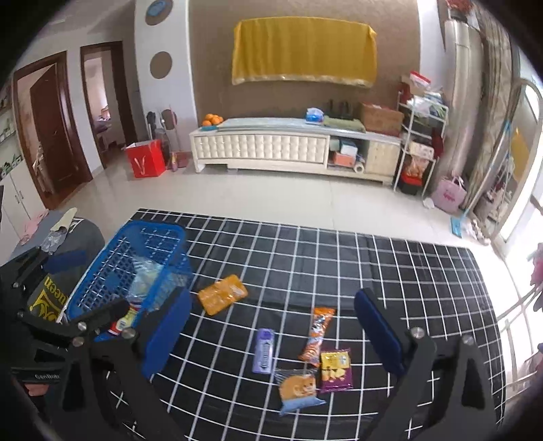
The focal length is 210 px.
Which has the lower depth value, the orange stick pack at (317, 336) or the orange packet at (222, 293)? -> orange stick pack
Give an estimate of the distance between the orange stick pack at (317, 336) and point (393, 118). Report lengths in millimeters. -> 1563
Verify: point (261, 205) has smaller depth from the camera than point (196, 159). -> yep
Please tell me whether the red bag at (144, 158) or the yellow-purple chip pack at (336, 370) is farther from the camera. -> red bag
From the camera, how far is the cloth at (424, 288) (millimeters)? -> 368
how about the purple packet at (264, 351), is it farther than 500 millimetres from the camera -> nope
distance from camera to the blue pack at (297, 390) (millimeters)? -> 233
Guess how far the blue basket at (112, 261) is from the lens. Report lengths in millimeters. -> 332
